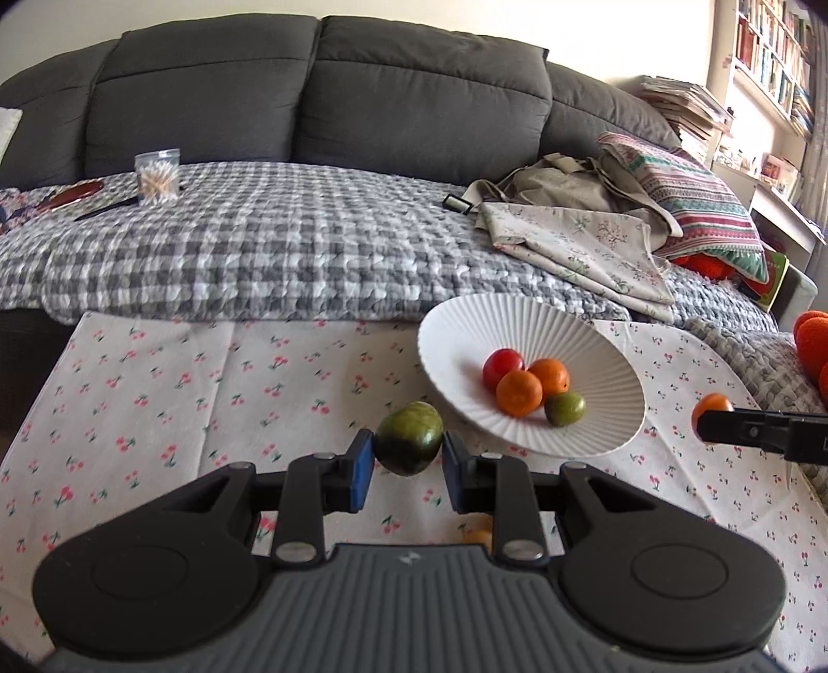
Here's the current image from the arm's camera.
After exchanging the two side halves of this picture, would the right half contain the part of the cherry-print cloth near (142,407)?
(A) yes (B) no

A

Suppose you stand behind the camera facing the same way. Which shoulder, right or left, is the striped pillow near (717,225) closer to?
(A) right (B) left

A

